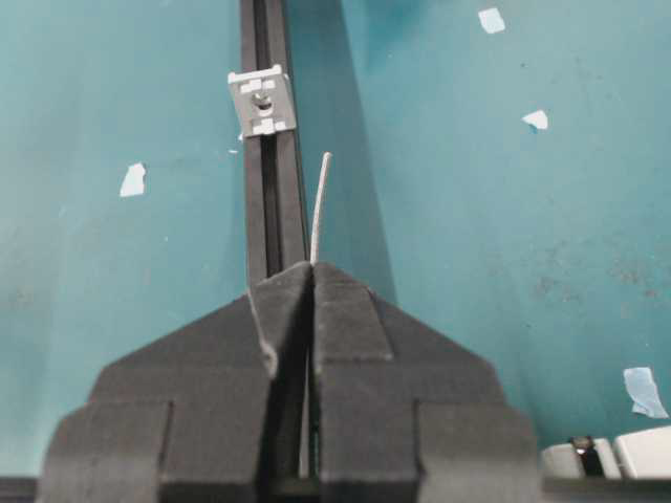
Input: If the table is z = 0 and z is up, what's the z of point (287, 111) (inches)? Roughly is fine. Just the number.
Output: 2
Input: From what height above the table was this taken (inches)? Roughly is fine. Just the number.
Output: 8
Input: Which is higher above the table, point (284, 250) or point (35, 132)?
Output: point (284, 250)
